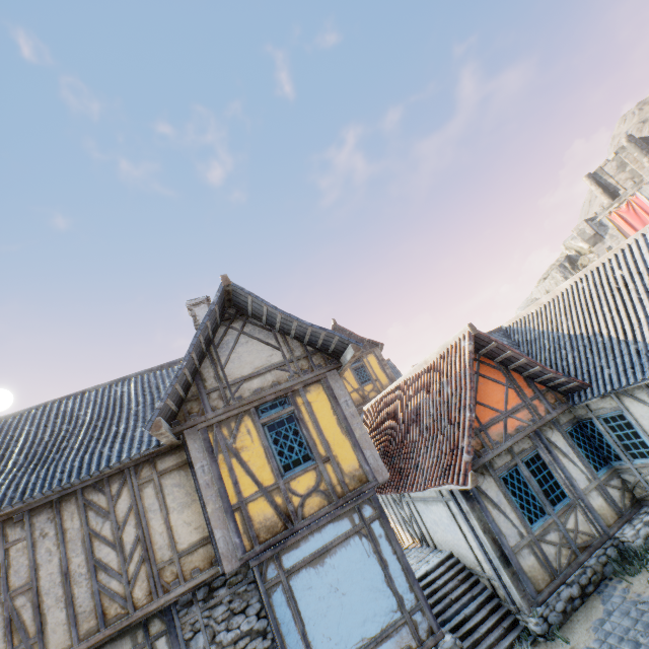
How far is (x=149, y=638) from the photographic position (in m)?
6.81

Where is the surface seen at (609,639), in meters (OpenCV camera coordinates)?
(5.28, 5.82, 6.00)

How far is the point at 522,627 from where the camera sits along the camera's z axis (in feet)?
22.9

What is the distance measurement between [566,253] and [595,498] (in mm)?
44916

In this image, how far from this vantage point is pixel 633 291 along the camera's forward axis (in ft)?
27.0

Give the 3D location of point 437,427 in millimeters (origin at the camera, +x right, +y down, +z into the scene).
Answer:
(3111, 2832, 8930)

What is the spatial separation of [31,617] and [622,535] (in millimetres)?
12957

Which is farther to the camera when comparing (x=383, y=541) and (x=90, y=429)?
(x=90, y=429)

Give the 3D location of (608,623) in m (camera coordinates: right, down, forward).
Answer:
(5.54, 5.82, 6.32)

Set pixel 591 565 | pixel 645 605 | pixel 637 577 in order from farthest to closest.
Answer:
pixel 591 565
pixel 637 577
pixel 645 605

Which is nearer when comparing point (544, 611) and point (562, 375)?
point (544, 611)

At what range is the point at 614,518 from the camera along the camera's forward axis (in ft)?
27.1

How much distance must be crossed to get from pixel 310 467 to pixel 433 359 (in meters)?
5.09

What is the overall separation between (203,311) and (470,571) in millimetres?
11521

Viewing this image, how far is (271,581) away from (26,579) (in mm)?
4870

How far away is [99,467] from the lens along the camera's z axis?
7.17m

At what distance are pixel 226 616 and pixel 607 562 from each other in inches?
349

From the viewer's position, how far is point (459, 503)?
7945 mm

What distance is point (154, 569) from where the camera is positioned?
689 centimetres

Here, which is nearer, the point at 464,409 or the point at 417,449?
the point at 464,409

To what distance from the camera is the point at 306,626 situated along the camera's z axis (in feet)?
20.5

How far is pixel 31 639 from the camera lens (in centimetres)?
609

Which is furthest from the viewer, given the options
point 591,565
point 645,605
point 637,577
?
point 591,565
